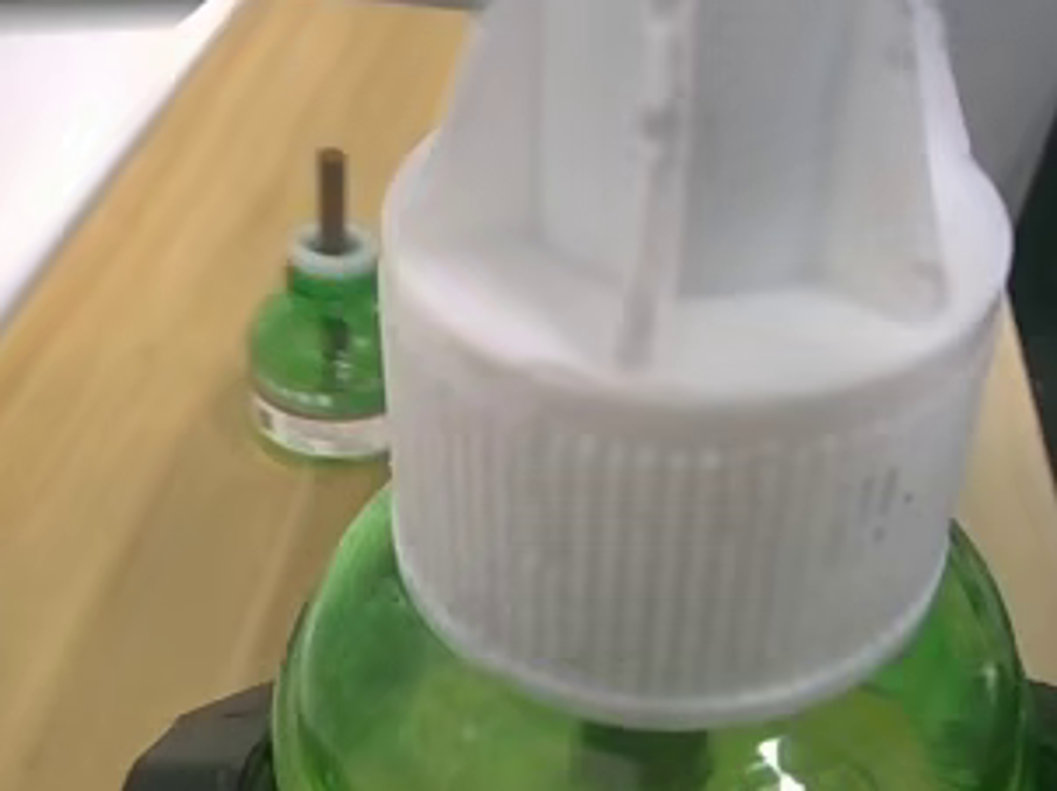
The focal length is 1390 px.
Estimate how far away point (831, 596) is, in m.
0.06
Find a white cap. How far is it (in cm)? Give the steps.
Pixel: (694, 271)
Opposite edges: (386, 245), (1006, 245)
Span in the image = 1006 - 386 = 620 px
Actual span: about 2.6 cm
Depth = focal length * actual span / span in the image = 1390 * 2.6 / 620 = 5.8 cm
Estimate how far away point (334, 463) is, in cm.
36.5
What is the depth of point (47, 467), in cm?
36.9
